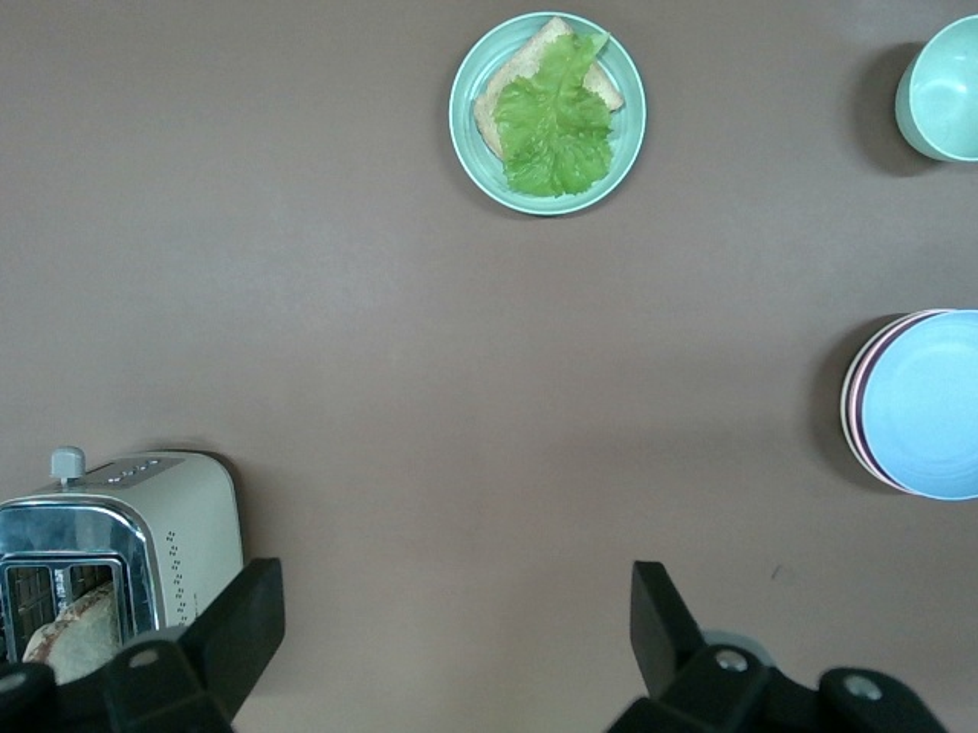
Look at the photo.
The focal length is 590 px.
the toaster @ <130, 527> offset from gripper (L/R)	Left by 29 cm
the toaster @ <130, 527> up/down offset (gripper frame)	Down by 9 cm
